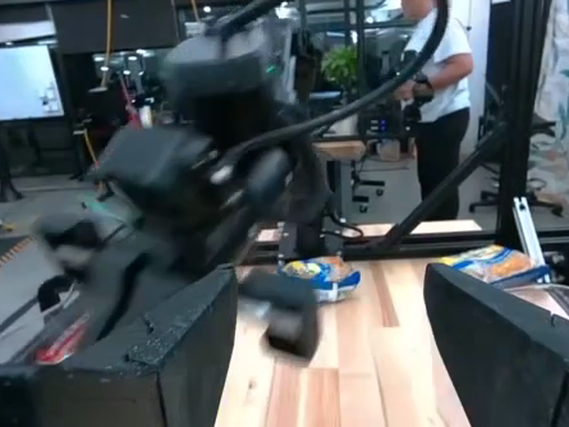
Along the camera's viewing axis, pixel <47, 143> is 4.76 m out.
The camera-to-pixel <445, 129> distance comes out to 2.20 m.
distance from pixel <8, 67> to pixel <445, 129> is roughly 4.35 m
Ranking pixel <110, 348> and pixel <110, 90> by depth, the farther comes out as pixel <110, 90>.
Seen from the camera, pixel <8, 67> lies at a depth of 4.24 m.
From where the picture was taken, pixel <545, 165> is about 3.31 m away.
